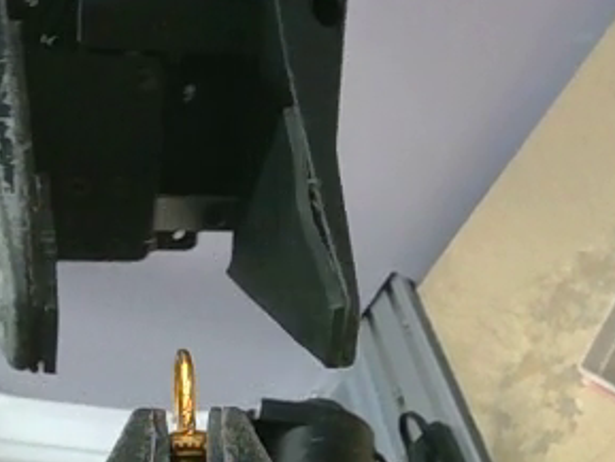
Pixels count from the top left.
Operator: What's farther from the viewpoint: pixel (207, 107) or pixel (562, 15)?
A. pixel (207, 107)
B. pixel (562, 15)
Robot: B
Operator: Could you check which is nearer to the camera, pixel (428, 269) or pixel (577, 252)?
A. pixel (577, 252)
B. pixel (428, 269)
Robot: A
Operator: From where this photo was taken, how far away is pixel (369, 126)?
A. 74.0 cm
B. 328.6 cm
C. 155.9 cm
Robot: A
Operator: I'm wondering how far pixel (601, 20) is from pixel (369, 126).
A. 12.1 cm
B. 18.1 cm
C. 27.2 cm
D. 8.0 cm
Robot: B
Operator: Find the depth of pixel (601, 20).
A. 71.8 cm
B. 109.0 cm
Robot: A
Operator: What's the distance between pixel (207, 107) and pixel (343, 284)?
A. 8.3 cm
B. 22.7 cm
C. 13.7 cm
Robot: A
